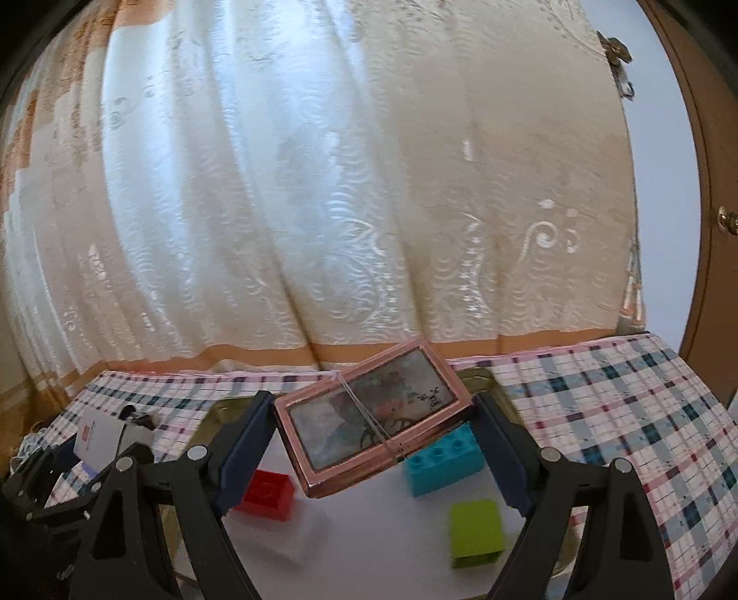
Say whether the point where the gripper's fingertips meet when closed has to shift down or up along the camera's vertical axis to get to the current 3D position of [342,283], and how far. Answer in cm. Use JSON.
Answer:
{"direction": "up", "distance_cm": 7.7}

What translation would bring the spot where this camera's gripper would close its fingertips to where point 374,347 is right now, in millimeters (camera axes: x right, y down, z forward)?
(1, 1, 237)

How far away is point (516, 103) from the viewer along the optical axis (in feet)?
0.634

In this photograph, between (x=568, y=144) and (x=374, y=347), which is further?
(x=374, y=347)

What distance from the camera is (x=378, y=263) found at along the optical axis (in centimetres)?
30.5

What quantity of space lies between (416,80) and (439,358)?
27.4cm

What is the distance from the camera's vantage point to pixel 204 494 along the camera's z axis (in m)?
0.052

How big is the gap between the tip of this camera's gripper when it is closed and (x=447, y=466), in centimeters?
10.2

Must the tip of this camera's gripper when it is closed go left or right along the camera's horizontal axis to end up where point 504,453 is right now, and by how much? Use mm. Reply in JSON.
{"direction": "right", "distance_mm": 41}

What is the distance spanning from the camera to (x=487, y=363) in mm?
330

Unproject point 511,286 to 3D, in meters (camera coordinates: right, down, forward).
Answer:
(0.161, -0.037, 0.298)

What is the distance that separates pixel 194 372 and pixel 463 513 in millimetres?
452

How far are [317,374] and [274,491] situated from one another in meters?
0.213

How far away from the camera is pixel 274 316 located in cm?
35.3

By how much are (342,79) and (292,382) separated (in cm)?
36.7

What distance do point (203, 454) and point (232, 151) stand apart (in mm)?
320

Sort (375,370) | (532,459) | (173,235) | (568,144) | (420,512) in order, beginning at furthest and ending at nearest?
1. (173,235)
2. (568,144)
3. (420,512)
4. (375,370)
5. (532,459)

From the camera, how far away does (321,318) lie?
0.361m

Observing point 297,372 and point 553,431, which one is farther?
point 297,372

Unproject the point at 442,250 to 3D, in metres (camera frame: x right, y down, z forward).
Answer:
(0.076, -0.073, 0.295)

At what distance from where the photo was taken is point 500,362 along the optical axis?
0.328 meters

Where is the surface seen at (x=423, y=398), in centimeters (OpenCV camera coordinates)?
(1.9, 3.1, 10.5)

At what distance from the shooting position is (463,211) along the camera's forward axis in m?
0.267

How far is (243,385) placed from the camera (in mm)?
366

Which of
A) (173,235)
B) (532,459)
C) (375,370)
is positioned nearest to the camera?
(532,459)

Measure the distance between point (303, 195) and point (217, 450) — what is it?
27.4 centimetres
